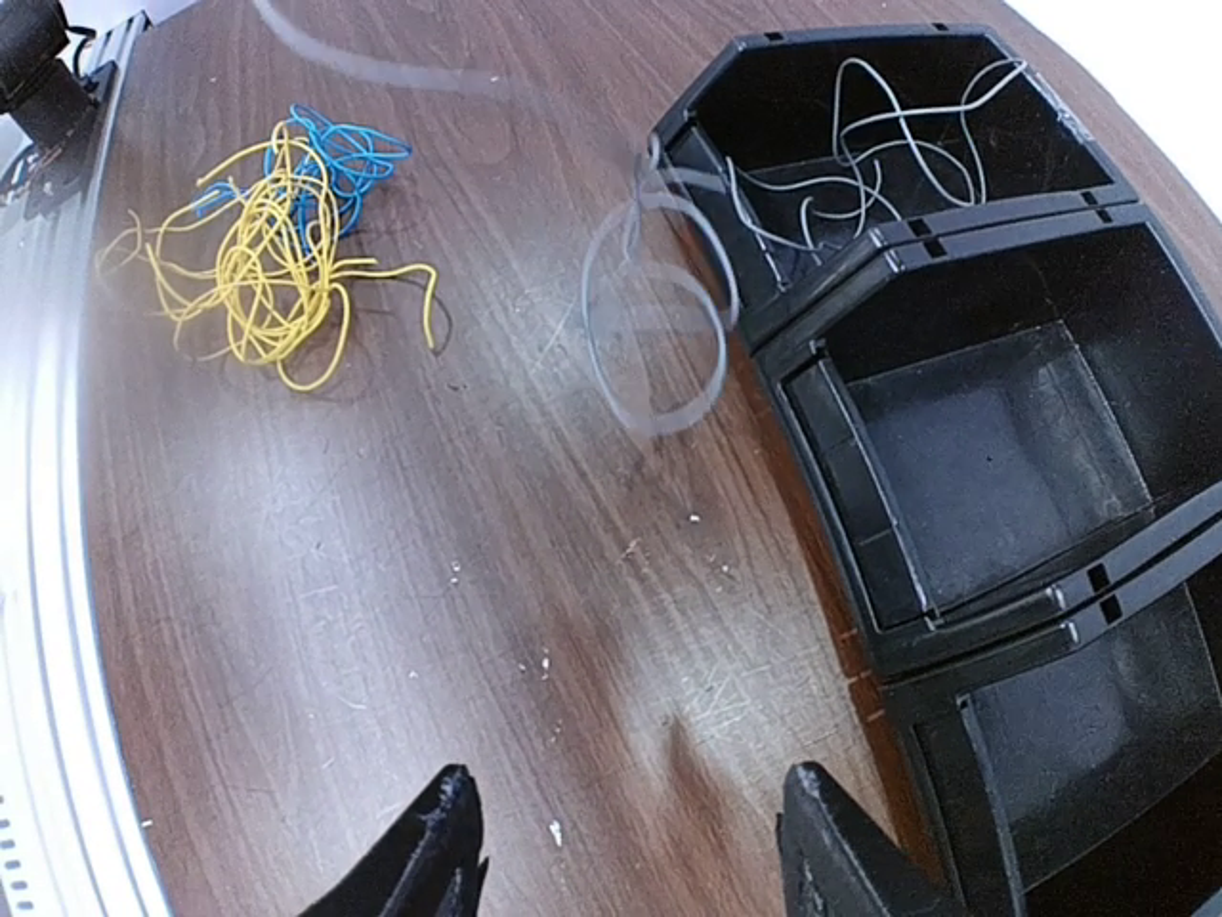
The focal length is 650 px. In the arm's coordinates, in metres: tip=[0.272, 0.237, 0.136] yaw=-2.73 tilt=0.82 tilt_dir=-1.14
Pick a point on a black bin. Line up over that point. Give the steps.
Black bin: pixel (999, 400)
Where the gripper would land: (639, 755)
Error right in the picture ≈ 0.159 m
Error up in the picture ≈ 0.131 m
Picture right, in the arm's axes = (cos(yaw), sin(yaw)) = (cos(-2.73), sin(-2.73)) = (-0.916, -0.400)
Picture up, in the arm's axes = (-sin(yaw), cos(yaw)) = (0.400, -0.916)
Move = error right · picture right + error up · picture up = 0.159 · (-0.916, -0.400) + 0.131 · (0.400, -0.916) = (-0.093, -0.184) m
Goal = tip + move = (0.272, 0.237) + (-0.093, -0.184) = (0.179, 0.053) m
Distance to move = √((-0.093)² + (-0.184)²) = 0.206 m
Lined up to begin with (within 0.02 m)? 0.206 ≥ 0.02, so no
